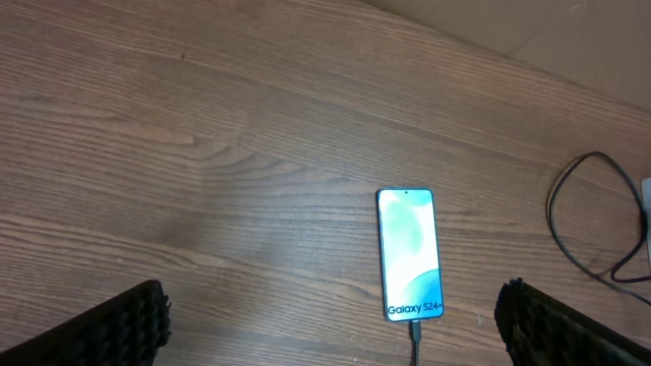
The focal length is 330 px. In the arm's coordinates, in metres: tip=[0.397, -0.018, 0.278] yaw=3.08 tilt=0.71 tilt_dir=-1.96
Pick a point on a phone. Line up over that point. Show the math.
Phone: pixel (412, 280)
Where the gripper would land: (256, 265)
Error right in the picture ≈ 0.185 m
Error up in the picture ≈ -0.018 m
Picture right, in the arm's axes = (cos(yaw), sin(yaw)) = (cos(3.08), sin(3.08)) = (-0.998, 0.062)
Picture up, in the arm's axes = (-sin(yaw), cos(yaw)) = (-0.062, -0.998)
Move = error right × picture right + error up × picture up = 0.185 × (-0.998, 0.062) + (-0.018) × (-0.062, -0.998) = (-0.184, 0.029) m
Target = tip + move = (0.397, -0.018) + (-0.184, 0.029) = (0.213, 0.011) m
Distance to move = √((-0.184)² + 0.029²) = 0.186 m
Lined up before the move (within 0.02 m)? 0.186 ≥ 0.02, so no
